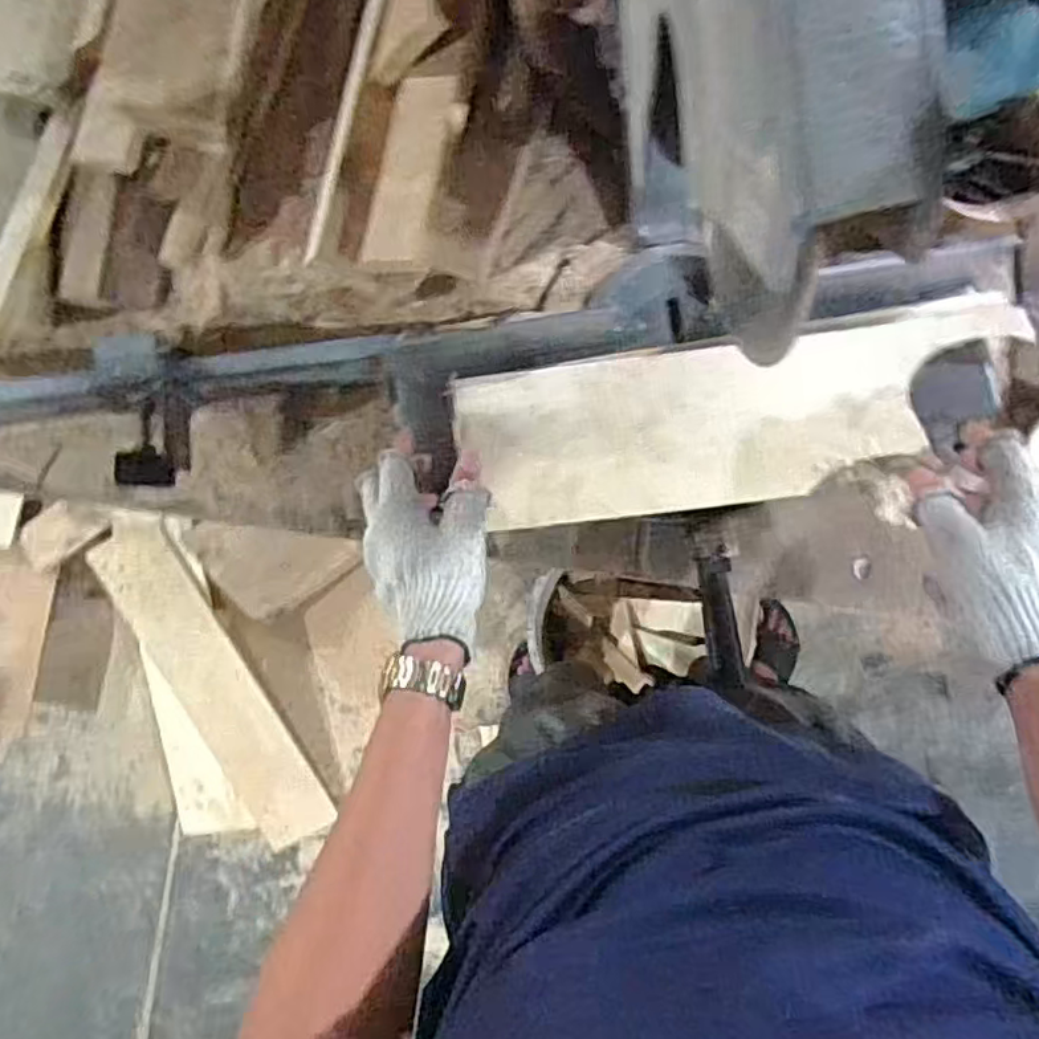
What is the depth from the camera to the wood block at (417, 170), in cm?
55.2
